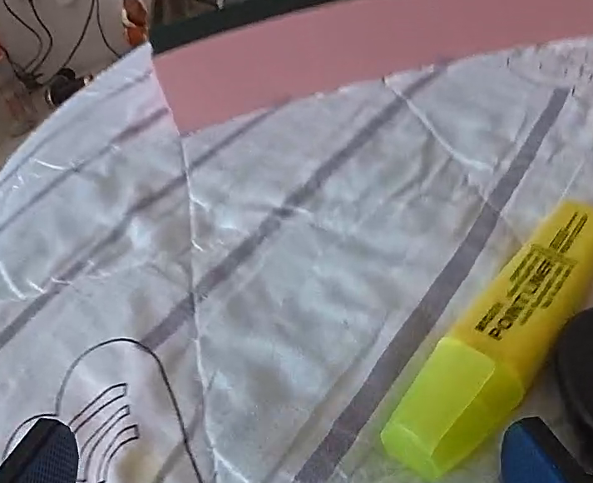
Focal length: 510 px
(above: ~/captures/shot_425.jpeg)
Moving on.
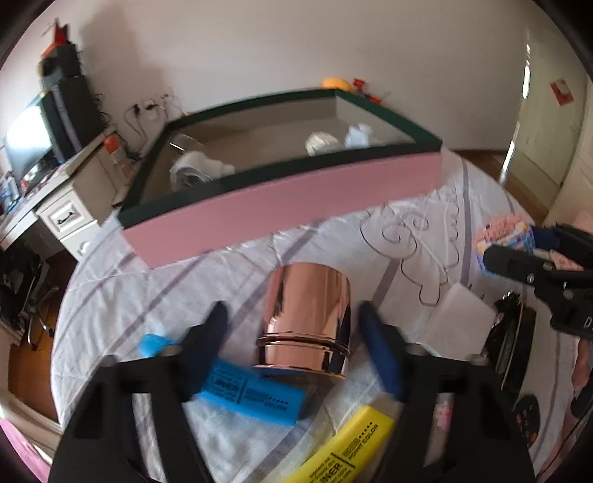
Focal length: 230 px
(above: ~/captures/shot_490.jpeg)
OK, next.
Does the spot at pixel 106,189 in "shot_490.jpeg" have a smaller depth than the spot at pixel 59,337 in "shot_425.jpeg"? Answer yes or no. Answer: no
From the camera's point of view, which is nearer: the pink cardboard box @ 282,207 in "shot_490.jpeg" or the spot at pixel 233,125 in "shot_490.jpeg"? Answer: the pink cardboard box @ 282,207 in "shot_490.jpeg"
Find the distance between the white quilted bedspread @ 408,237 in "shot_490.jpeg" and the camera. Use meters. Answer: roughly 0.164 m
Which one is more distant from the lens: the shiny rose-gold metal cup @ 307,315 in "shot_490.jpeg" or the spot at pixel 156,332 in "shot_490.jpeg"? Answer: the spot at pixel 156,332 in "shot_490.jpeg"
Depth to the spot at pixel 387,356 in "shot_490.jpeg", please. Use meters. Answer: roughly 0.075 m
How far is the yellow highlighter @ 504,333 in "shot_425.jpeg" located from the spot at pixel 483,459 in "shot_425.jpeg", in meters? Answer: roughly 0.031 m
